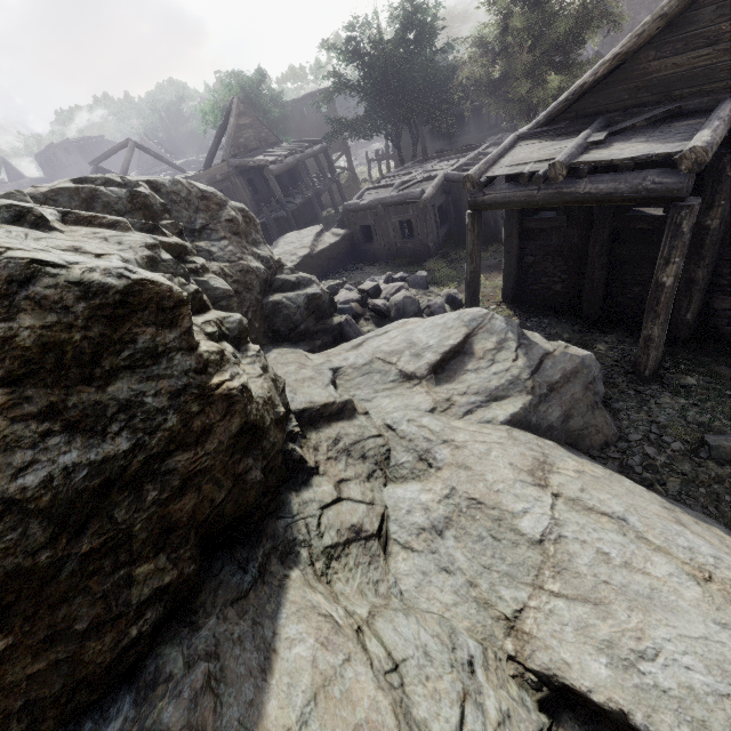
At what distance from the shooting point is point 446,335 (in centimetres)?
848

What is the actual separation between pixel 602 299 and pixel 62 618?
40.0 ft

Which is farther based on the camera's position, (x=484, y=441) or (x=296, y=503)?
(x=484, y=441)

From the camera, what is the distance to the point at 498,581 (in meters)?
4.27

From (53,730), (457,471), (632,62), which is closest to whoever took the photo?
(53,730)

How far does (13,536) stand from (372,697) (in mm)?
2792

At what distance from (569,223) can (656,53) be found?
3.61 metres

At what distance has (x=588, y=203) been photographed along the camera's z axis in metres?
7.67

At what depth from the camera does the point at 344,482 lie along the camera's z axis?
17.9 ft

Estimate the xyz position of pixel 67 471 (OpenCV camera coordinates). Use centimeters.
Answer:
(-195, 69, 240)

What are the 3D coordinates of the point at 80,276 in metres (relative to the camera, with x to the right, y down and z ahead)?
(-2.07, -0.64, 2.66)

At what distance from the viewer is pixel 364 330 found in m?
11.7

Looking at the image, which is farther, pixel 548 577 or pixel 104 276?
pixel 548 577

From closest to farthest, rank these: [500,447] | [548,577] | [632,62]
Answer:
1. [548,577]
2. [500,447]
3. [632,62]

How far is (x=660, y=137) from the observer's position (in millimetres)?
7137

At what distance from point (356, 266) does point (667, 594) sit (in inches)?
684

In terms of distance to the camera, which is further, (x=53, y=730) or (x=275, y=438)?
(x=275, y=438)

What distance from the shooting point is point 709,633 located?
3486mm

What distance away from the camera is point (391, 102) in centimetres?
2912

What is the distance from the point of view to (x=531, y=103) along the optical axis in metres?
23.4

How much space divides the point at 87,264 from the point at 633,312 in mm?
11861

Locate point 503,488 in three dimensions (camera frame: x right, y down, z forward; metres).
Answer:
(1.92, 1.71, 5.09)

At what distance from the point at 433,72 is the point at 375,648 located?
35567 millimetres
